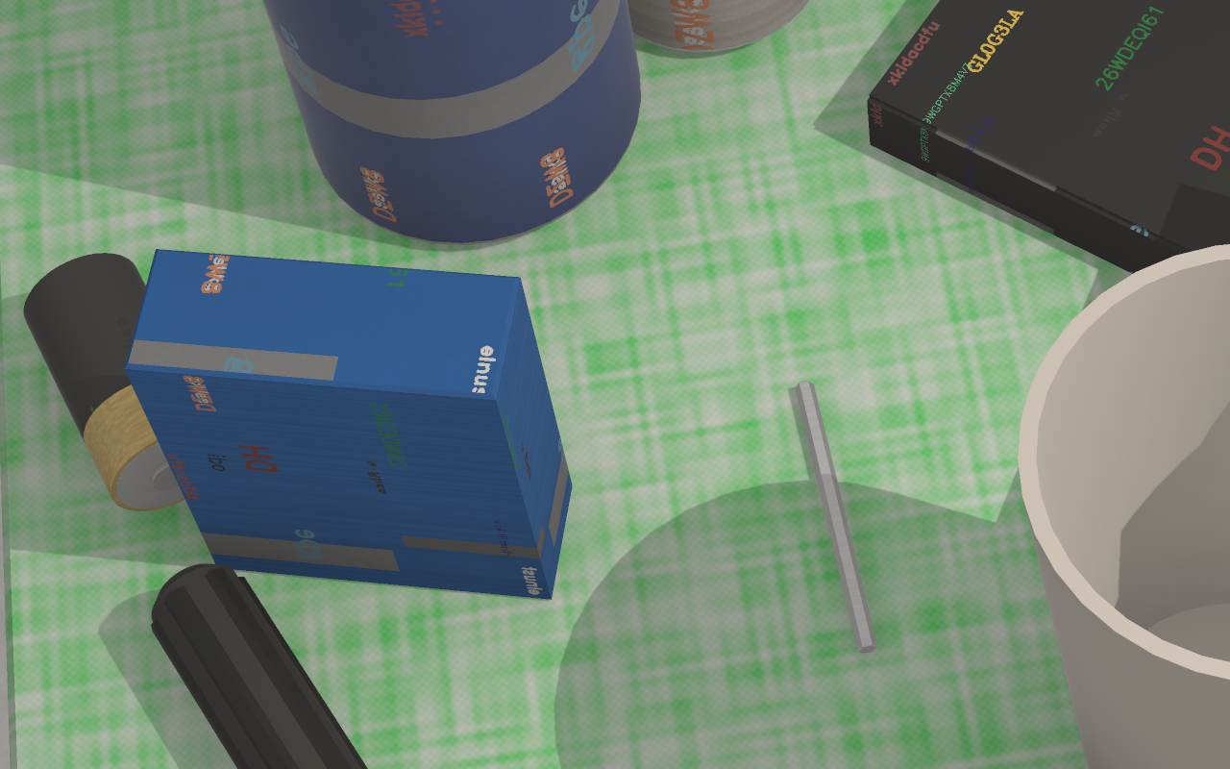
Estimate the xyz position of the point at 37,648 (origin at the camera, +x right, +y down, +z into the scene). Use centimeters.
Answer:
(-11.8, 5.4, 66.7)

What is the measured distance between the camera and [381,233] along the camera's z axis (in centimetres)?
70.9

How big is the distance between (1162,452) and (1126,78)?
122 millimetres

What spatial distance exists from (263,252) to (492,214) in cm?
5.4

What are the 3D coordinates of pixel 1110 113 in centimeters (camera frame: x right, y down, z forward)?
(10.4, -5.7, 68.3)

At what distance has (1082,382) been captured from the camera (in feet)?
1.83

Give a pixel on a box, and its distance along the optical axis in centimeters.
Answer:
(355, 420), 60.5 centimeters

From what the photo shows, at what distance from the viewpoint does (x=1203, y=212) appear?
66.8 cm

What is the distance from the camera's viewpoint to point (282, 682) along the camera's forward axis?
635mm

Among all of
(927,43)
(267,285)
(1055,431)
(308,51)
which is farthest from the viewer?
(927,43)

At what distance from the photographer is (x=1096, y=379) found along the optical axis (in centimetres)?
56.2

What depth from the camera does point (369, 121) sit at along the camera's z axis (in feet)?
2.18

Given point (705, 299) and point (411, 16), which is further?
point (705, 299)

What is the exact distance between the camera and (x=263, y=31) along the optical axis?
0.74 metres

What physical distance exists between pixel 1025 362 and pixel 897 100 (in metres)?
0.06

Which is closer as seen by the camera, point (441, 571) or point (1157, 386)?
point (1157, 386)

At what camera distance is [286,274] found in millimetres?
607

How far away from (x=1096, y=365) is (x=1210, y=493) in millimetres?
61
